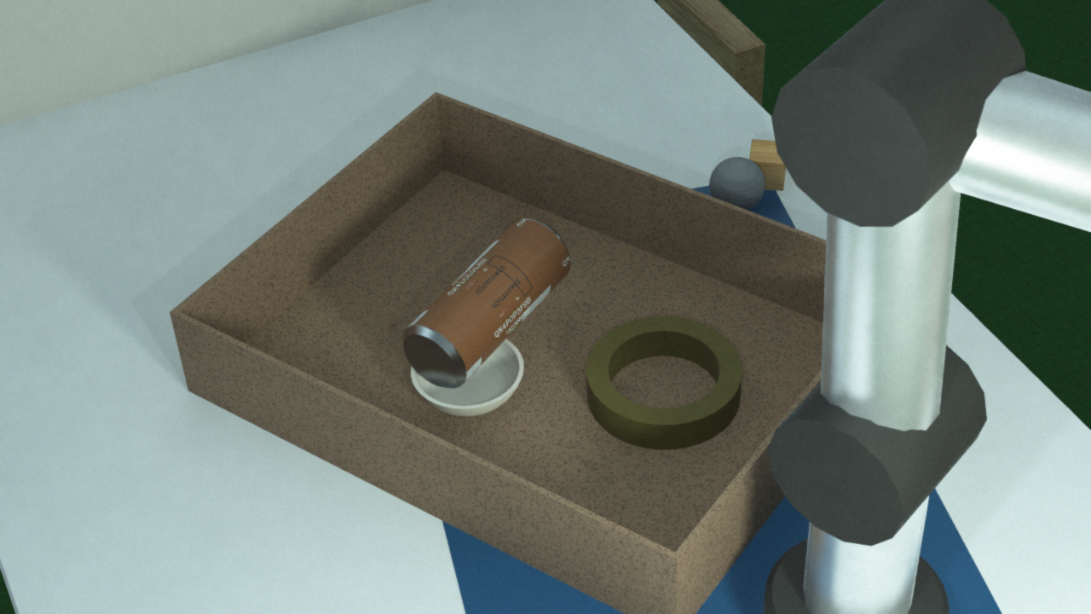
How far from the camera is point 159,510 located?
1171 mm

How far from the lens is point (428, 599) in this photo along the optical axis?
43.61 inches

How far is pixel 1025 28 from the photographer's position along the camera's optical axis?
10.087ft

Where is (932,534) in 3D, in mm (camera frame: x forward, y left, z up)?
(1132, -246, -145)

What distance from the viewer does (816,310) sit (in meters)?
1.27

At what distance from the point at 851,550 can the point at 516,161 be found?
498 millimetres

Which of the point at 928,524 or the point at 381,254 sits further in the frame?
the point at 381,254

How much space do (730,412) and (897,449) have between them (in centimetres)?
29.5

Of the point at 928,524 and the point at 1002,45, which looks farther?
the point at 928,524

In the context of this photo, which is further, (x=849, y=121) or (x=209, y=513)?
(x=209, y=513)

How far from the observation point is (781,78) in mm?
2991

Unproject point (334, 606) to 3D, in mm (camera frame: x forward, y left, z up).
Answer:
(1106, 131, -186)

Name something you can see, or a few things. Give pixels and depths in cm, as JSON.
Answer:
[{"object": "can", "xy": [486, 304], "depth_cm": 119.5}]

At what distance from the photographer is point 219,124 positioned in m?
1.49

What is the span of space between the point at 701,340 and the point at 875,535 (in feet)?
1.04

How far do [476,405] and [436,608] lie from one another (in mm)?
152

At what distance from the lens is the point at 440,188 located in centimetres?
140.9

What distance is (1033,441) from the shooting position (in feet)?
3.90
